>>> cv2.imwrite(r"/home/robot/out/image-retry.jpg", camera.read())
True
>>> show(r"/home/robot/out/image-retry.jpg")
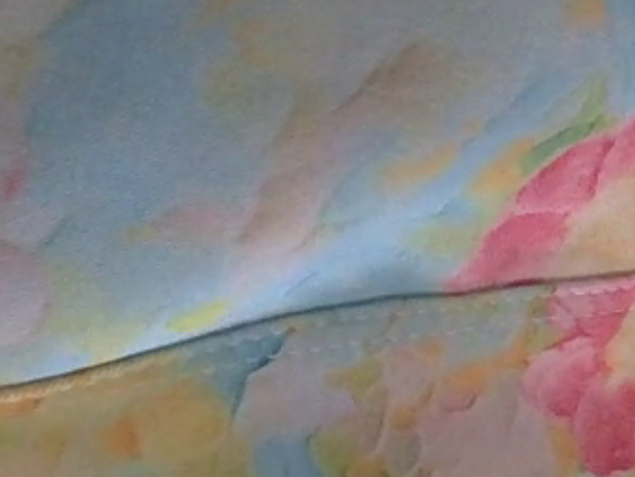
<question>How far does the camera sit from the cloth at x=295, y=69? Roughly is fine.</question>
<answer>The camera is separated from the cloth at x=295, y=69 by 8 cm.</answer>
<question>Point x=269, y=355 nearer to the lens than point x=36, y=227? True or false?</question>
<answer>false</answer>
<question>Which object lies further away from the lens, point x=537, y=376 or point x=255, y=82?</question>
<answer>For point x=537, y=376 versus point x=255, y=82, the deeper object is point x=537, y=376.</answer>
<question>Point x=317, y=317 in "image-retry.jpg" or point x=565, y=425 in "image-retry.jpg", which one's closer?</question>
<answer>Of the two, point x=565, y=425 in "image-retry.jpg" and point x=317, y=317 in "image-retry.jpg", the one nearest the camera is point x=317, y=317 in "image-retry.jpg".</answer>
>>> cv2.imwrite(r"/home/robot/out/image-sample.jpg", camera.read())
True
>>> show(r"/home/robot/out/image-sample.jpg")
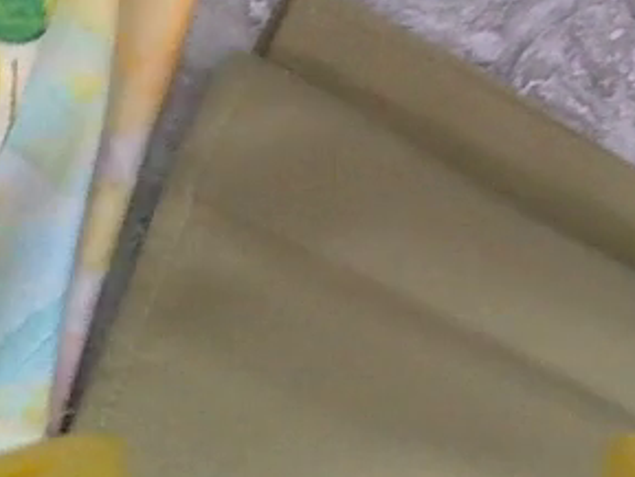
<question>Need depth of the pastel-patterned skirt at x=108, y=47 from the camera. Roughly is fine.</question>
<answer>The range from the camera to the pastel-patterned skirt at x=108, y=47 is 18 cm.</answer>
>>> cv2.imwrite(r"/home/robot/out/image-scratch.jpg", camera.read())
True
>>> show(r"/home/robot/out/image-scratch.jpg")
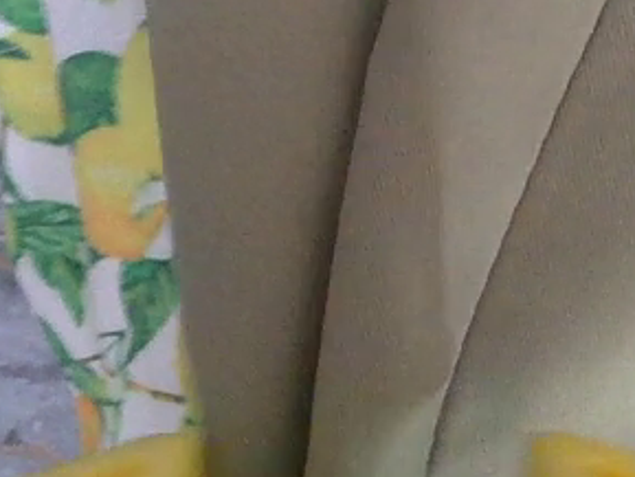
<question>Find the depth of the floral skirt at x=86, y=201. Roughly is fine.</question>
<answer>The floral skirt at x=86, y=201 sits 15 cm from the camera.</answer>
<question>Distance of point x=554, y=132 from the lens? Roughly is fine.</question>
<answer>The range from the camera to point x=554, y=132 is 11 cm.</answer>
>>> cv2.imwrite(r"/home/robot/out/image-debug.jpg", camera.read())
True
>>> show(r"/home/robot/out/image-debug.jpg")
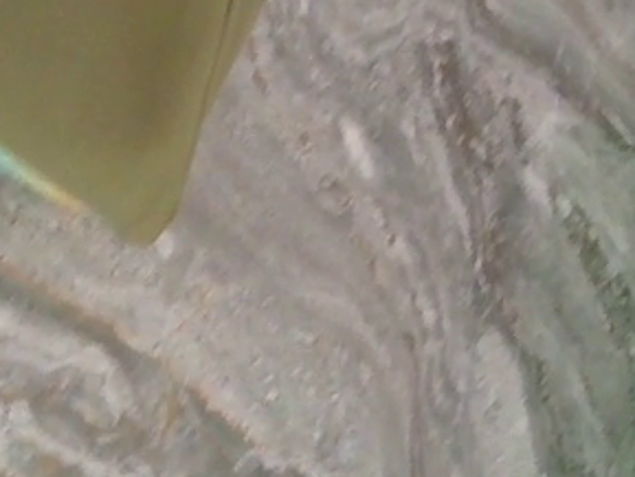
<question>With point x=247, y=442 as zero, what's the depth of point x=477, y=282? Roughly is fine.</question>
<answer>Along the optical axis, point x=477, y=282 lies beyond point x=247, y=442 by 11 cm.</answer>
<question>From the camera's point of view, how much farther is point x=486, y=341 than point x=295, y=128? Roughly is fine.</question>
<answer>Depth-wise, point x=486, y=341 exceeds point x=295, y=128 by 10 cm.</answer>
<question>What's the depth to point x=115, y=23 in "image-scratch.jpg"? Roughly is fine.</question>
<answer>Point x=115, y=23 in "image-scratch.jpg" lies at roughly 14 cm from the camera.</answer>
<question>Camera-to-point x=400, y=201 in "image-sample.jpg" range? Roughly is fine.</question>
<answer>In camera coordinates, point x=400, y=201 in "image-sample.jpg" has a depth of 21 cm.</answer>
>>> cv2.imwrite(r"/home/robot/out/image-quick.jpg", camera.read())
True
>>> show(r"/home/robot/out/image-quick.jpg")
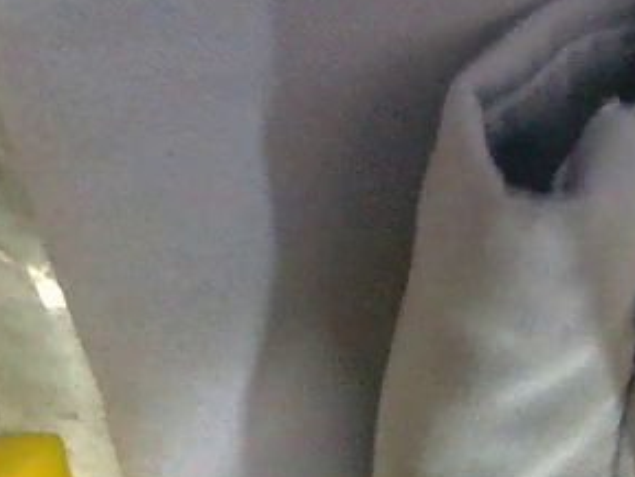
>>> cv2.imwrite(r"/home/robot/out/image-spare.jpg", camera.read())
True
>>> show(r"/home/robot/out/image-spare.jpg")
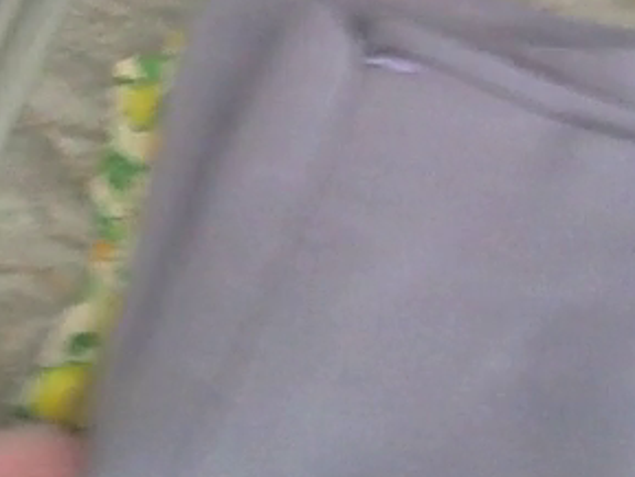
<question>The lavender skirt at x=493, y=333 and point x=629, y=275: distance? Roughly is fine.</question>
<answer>As the crow flies, the lavender skirt at x=493, y=333 to point x=629, y=275 is 5 cm.</answer>
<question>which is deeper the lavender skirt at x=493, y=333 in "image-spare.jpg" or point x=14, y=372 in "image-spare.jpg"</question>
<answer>Given the lavender skirt at x=493, y=333 in "image-spare.jpg" and point x=14, y=372 in "image-spare.jpg", the farther one from the lens is point x=14, y=372 in "image-spare.jpg".</answer>
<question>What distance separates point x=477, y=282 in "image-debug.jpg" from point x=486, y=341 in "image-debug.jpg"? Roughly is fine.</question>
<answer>Point x=477, y=282 in "image-debug.jpg" and point x=486, y=341 in "image-debug.jpg" are 3 cm apart.</answer>
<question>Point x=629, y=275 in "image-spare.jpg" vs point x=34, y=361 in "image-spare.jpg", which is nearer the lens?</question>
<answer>Between point x=629, y=275 in "image-spare.jpg" and point x=34, y=361 in "image-spare.jpg", the one that comes first in depth is point x=629, y=275 in "image-spare.jpg".</answer>
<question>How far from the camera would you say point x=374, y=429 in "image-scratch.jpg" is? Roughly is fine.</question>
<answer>Point x=374, y=429 in "image-scratch.jpg" lies at roughly 10 cm from the camera.</answer>
